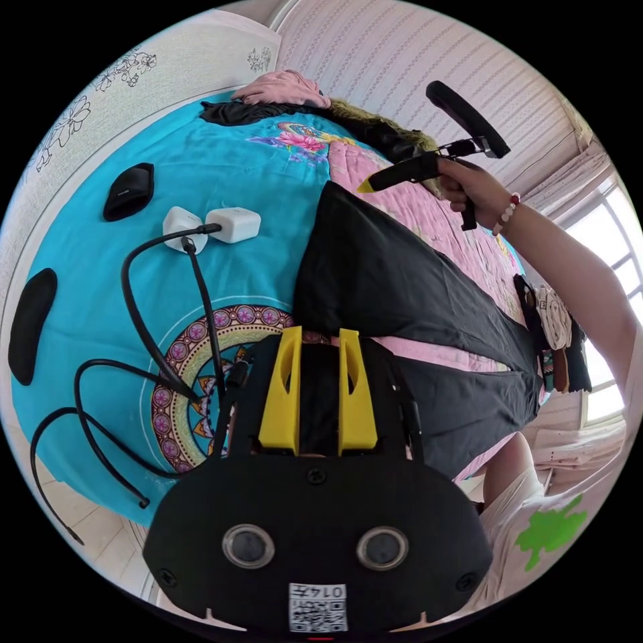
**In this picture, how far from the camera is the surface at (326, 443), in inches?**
About 5.9 in.

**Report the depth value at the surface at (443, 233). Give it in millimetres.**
About 410 mm.

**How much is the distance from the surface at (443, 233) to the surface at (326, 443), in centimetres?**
About 54.3 cm.

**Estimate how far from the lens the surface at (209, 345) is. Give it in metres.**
About 0.152 m.

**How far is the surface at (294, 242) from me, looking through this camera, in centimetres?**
About 23.2 cm.

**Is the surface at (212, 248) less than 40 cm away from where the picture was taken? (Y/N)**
Y.

